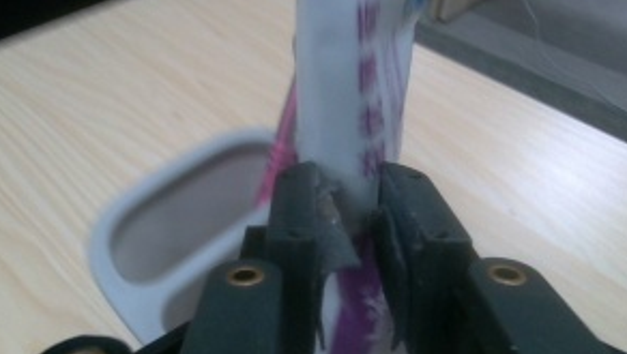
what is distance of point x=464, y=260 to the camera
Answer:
Roughly 74 millimetres from the viewpoint.
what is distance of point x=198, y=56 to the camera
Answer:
Roughly 389 millimetres from the viewpoint.
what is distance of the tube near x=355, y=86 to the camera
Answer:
Roughly 90 millimetres from the viewpoint.
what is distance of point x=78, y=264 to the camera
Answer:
Roughly 253 millimetres from the viewpoint.
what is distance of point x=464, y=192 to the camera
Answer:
Roughly 296 millimetres from the viewpoint.
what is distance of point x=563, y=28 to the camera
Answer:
Roughly 1657 millimetres from the viewpoint.
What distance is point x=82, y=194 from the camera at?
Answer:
Point x=82, y=194 sits about 287 millimetres away.
